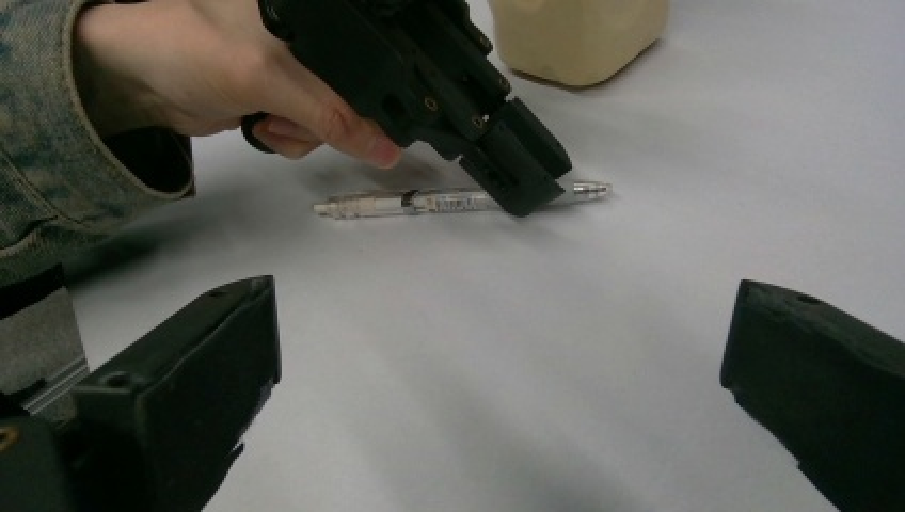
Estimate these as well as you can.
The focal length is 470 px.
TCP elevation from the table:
6.3 centimeters
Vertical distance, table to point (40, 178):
7.4 centimeters
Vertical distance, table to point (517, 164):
3.4 centimeters
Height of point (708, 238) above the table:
0.0 centimeters
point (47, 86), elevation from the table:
10.1 centimeters
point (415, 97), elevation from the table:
7.1 centimeters
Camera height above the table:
15.3 centimeters
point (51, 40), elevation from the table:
11.2 centimeters
